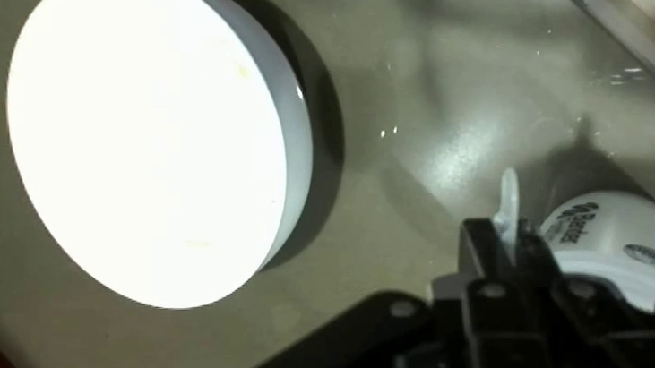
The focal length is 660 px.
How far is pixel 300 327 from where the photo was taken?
0.398 meters

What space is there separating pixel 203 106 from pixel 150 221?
0.235 feet

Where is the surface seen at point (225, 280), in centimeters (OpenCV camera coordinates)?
(-4.9, 4.7, 32.5)

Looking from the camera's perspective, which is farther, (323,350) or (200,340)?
(200,340)

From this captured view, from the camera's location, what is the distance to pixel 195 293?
1.099ft

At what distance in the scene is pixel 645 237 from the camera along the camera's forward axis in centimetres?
22.9

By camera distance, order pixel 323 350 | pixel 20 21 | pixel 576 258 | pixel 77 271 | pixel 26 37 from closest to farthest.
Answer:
pixel 323 350 → pixel 576 258 → pixel 26 37 → pixel 20 21 → pixel 77 271

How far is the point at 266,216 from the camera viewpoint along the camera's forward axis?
0.997 feet

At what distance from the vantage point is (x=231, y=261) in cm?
32.2

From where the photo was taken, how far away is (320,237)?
0.374m

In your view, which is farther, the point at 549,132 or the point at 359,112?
the point at 359,112

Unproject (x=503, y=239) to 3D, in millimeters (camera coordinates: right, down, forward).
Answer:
(42, 13, 153)

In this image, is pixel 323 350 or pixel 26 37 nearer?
pixel 323 350

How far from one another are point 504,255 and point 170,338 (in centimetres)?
34.8

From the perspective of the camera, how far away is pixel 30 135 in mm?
357

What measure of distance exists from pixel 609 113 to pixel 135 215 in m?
0.237

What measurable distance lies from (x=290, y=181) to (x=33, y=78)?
148 millimetres

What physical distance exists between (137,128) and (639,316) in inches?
10.55

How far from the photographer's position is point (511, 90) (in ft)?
0.998

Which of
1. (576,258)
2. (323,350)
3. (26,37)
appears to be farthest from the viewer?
(26,37)

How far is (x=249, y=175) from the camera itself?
30.5cm

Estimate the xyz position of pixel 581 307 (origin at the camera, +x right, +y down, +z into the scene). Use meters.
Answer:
(0.047, 0.023, 0.119)
